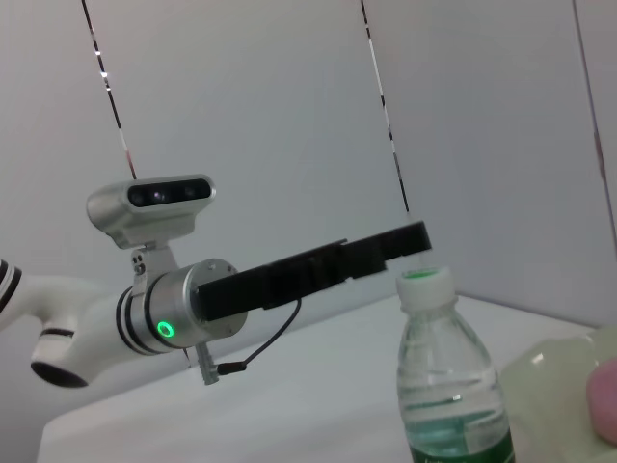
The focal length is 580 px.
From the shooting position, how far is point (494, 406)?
0.320 meters

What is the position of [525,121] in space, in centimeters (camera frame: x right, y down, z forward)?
(23.3, -12.4, 65.1)

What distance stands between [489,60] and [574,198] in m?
0.185

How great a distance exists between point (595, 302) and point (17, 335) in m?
0.712

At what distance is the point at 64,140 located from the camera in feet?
2.546

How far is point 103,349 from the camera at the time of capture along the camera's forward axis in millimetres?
439

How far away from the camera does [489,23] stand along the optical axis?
659mm

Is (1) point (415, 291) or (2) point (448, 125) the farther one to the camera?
(2) point (448, 125)

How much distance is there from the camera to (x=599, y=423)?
1.383 ft

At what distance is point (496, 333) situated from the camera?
714mm

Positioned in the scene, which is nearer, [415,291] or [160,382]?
[415,291]

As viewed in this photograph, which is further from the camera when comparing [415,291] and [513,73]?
[513,73]

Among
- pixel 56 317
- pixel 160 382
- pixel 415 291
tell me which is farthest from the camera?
pixel 160 382

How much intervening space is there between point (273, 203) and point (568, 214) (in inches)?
16.34

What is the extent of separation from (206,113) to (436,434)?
62.3 centimetres

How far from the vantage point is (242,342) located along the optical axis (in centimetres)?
88.7

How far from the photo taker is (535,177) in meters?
0.664

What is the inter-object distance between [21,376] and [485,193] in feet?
2.150

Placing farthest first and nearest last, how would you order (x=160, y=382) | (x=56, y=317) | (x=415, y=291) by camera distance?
(x=160, y=382) > (x=56, y=317) > (x=415, y=291)

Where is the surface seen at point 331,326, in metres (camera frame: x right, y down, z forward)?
(0.025, 0.144, 0.894)

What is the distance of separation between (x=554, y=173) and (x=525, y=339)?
19.1cm

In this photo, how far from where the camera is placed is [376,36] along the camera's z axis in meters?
0.888

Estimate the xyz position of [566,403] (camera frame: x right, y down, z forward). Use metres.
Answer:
(0.194, 0.132, 0.456)
